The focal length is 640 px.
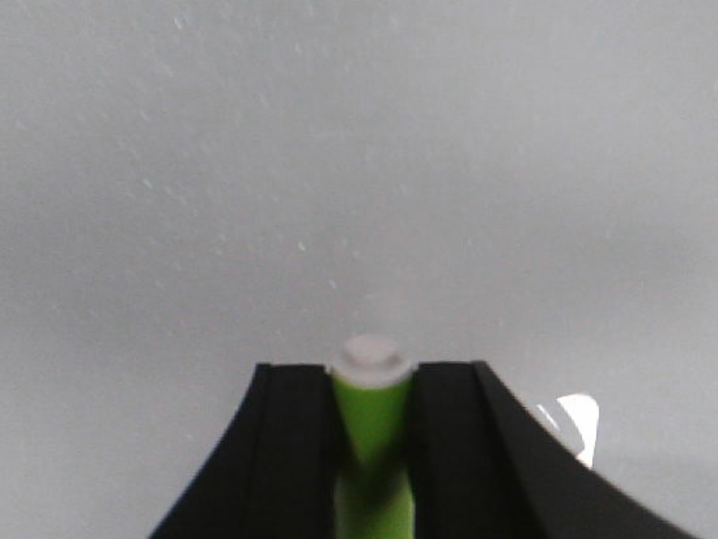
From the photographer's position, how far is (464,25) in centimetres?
13.5

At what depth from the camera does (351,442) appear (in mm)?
107

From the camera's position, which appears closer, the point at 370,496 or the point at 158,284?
the point at 370,496

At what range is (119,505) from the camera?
15.9cm

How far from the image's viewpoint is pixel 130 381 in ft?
0.506

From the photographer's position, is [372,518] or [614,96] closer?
[372,518]

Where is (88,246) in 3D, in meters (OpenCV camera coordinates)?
(-0.062, -0.005, 0.150)

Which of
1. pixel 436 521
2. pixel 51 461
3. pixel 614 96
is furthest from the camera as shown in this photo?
pixel 51 461

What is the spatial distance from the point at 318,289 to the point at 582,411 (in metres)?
0.066

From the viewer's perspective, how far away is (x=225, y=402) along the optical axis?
15.3 centimetres

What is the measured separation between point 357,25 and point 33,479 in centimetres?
13.1

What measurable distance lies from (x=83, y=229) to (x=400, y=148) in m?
0.075

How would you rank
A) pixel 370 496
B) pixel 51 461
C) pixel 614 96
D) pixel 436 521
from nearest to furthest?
pixel 436 521, pixel 370 496, pixel 614 96, pixel 51 461

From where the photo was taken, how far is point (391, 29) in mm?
136

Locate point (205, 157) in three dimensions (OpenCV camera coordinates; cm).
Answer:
(-3.4, -2.5, 14.4)

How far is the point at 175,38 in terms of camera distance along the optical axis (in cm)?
14.0

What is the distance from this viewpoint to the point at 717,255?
0.140 metres

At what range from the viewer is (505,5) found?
0.134 meters

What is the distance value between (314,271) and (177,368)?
40mm

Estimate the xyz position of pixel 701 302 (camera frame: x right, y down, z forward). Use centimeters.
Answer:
(7.5, 0.7, 14.2)

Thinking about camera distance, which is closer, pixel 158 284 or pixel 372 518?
pixel 372 518

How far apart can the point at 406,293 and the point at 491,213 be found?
0.026 m

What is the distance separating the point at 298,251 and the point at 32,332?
6.6 centimetres
